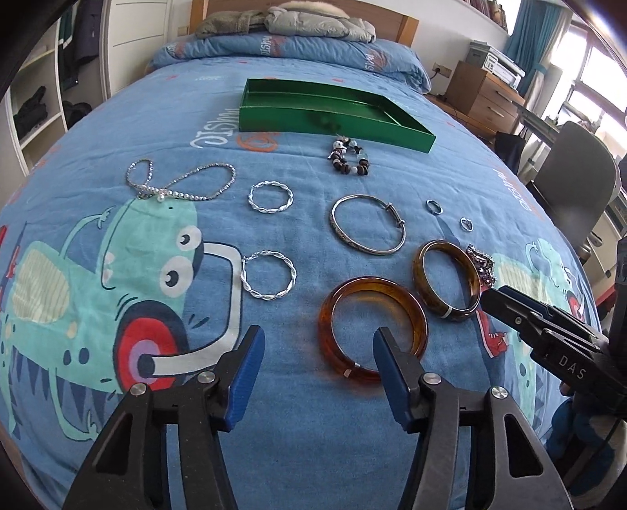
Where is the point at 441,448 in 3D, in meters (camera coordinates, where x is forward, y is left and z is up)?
(0.044, -0.032, -0.048)

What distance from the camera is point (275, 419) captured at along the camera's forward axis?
0.362 feet

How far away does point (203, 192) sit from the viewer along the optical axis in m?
0.186

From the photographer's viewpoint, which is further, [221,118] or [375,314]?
[221,118]

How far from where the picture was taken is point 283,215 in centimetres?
18.7

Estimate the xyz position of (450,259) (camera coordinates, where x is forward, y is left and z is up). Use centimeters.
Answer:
(19.5, -11.9, 0.7)

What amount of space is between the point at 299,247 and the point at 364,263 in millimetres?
49

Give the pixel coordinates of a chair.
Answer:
(576, 168)

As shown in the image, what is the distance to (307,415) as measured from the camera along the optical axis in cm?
11.5

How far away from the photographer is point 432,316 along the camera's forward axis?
163 millimetres

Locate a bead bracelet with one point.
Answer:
(348,157)

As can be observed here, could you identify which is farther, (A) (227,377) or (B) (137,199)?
(B) (137,199)

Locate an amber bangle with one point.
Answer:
(372, 327)

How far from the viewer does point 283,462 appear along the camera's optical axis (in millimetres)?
97

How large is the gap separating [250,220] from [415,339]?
149 mm

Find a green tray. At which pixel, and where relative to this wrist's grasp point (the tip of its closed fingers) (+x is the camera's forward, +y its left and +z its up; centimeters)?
(333, 113), offset (12.9, -1.9, 22.7)

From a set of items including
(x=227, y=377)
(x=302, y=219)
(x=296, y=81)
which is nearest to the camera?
(x=227, y=377)

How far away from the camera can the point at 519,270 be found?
212 millimetres

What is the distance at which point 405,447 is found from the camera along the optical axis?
10.8cm

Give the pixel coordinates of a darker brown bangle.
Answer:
[446,280]

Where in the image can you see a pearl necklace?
(180, 182)

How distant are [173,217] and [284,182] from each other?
4.05 inches

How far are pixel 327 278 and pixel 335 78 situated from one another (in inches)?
29.99
